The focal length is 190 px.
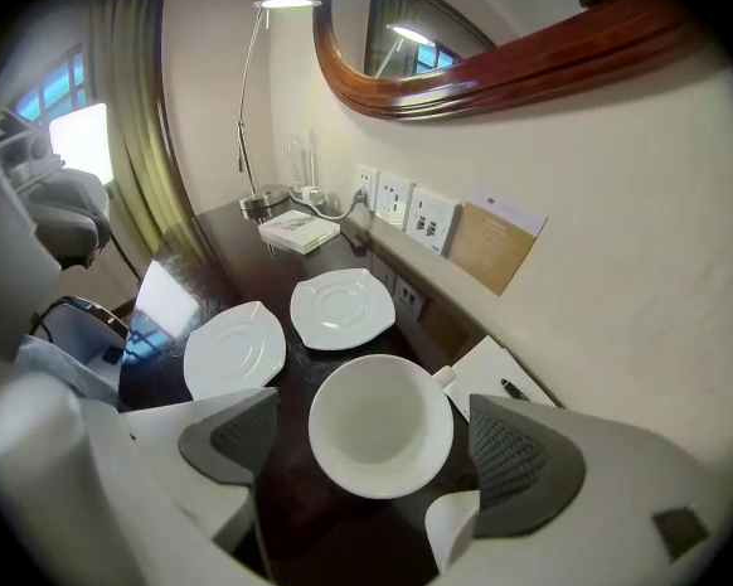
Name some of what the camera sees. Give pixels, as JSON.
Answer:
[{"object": "white cup", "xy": [382, 425]}]

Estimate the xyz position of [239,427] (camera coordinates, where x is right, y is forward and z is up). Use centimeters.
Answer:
(-4.5, 5.1, -4.7)

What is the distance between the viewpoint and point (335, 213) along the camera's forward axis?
52.0 centimetres

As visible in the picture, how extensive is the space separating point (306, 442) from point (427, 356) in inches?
6.63

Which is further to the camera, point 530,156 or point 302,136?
point 302,136

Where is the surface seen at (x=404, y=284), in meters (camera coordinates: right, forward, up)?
(0.066, 0.321, 0.015)

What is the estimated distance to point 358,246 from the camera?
40.1 cm

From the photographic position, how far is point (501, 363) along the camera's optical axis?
0.676ft

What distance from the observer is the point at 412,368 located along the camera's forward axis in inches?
3.56

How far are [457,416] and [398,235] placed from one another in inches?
12.45

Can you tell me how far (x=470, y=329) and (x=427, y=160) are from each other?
0.261 metres

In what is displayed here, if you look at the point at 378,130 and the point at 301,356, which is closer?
the point at 301,356

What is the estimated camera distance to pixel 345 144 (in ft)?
1.295

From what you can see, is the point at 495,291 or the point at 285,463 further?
the point at 495,291

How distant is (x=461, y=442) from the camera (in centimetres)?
15.1

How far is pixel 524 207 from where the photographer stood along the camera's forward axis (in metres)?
0.160

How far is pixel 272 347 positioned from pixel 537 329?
0.332 metres

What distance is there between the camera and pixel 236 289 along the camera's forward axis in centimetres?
29.6
